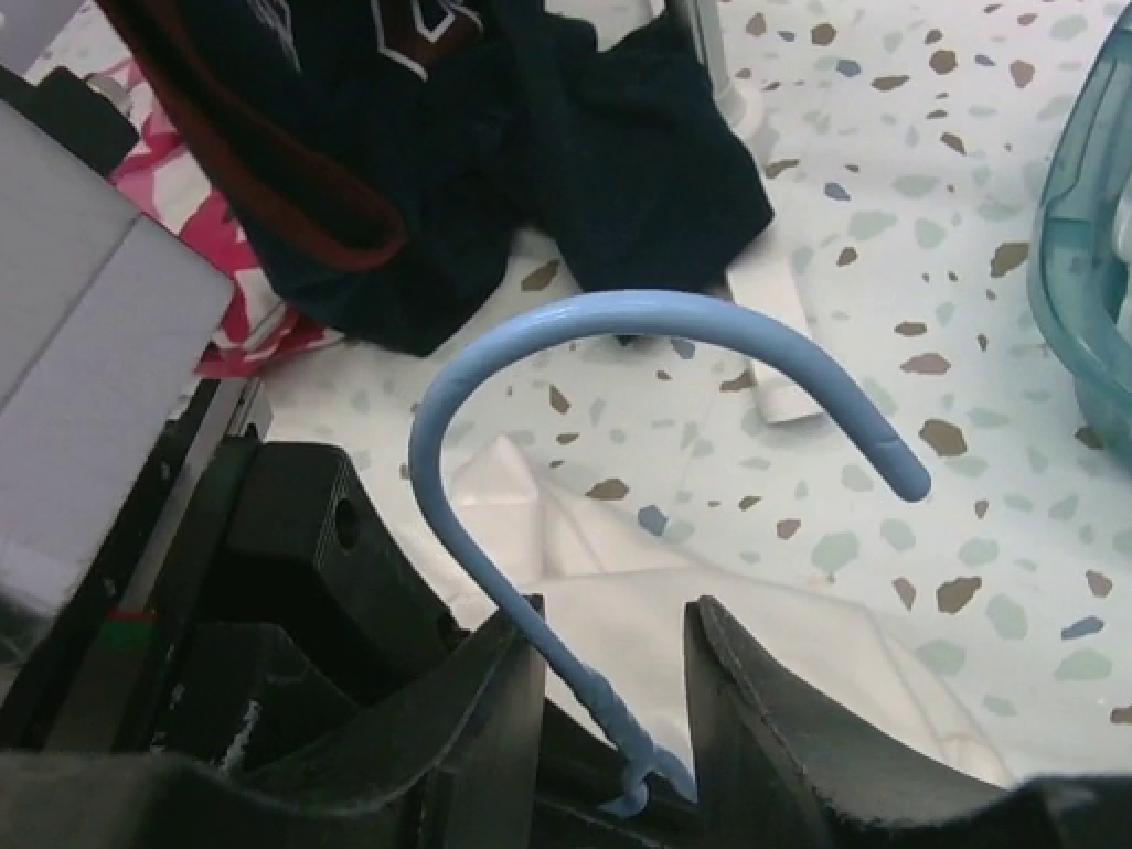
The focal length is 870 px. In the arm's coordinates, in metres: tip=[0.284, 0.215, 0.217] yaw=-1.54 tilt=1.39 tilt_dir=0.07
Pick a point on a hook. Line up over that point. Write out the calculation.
Hook: pixel (671, 314)
Spot straight below the gripper: (733, 821)
Offset right in the image ~ 0.023 m, after correcting for the viewing angle (in raw pixels, the point is left of the landing spot)
Offset up in the image ~ 0.002 m
Image right, in the arm's axes = (cos(yaw), sin(yaw)) = (cos(-1.54), sin(-1.54)) = (0.031, -1.000)
Image up, in the arm's axes = (-sin(yaw), cos(yaw)) = (1.000, 0.031)
Move = offset right * image right + offset up * image up = 0.023 * (0.031, -1.000) + 0.002 * (1.000, 0.031) = (0.003, -0.023) m
Target = tip + move = (0.284, 0.215) + (0.003, -0.023) = (0.287, 0.192) m
Distance to move = sqrt(0.003**2 + (-0.023)**2) = 0.023 m
Lined up before moving (within 0.02 m)? 0.023 >= 0.02, so no
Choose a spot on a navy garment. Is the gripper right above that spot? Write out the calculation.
Navy garment: pixel (387, 120)
Spot straight below the gripper: (733, 821)
Offset right in the image ~ -0.133 m
Offset up in the image ~ 0.303 m
Image right, in the arm's axes = (cos(yaw), sin(yaw)) = (cos(-1.54), sin(-1.54)) = (0.031, -1.000)
Image up, in the arm's axes = (-sin(yaw), cos(yaw)) = (1.000, 0.031)
Move = offset right * image right + offset up * image up = -0.133 * (0.031, -1.000) + 0.303 * (1.000, 0.031) = (0.299, 0.142) m
Target = tip + move = (0.284, 0.215) + (0.299, 0.142) = (0.583, 0.357) m
Distance to move = sqrt(0.299**2 + 0.142**2) = 0.331 m
Lined up (within 0.02 m)? 0.331 >= 0.02, so no
